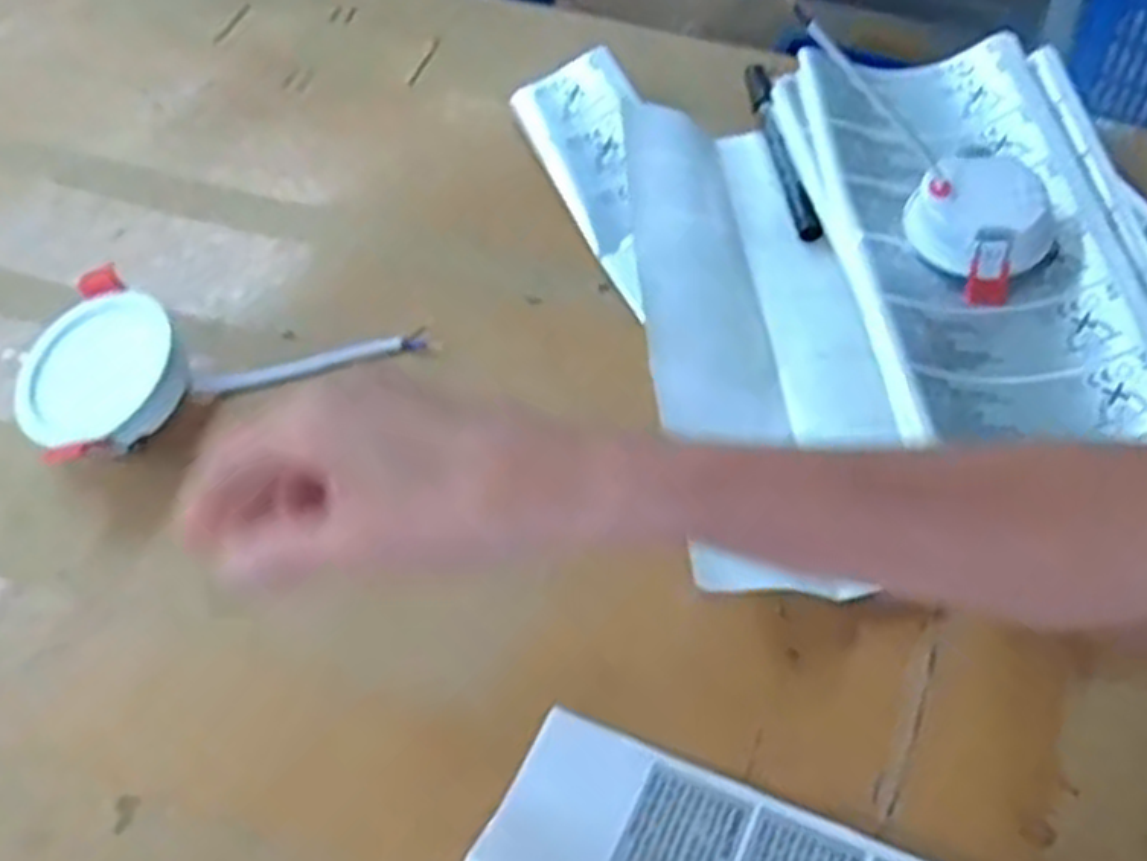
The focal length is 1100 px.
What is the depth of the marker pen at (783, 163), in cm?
60.4
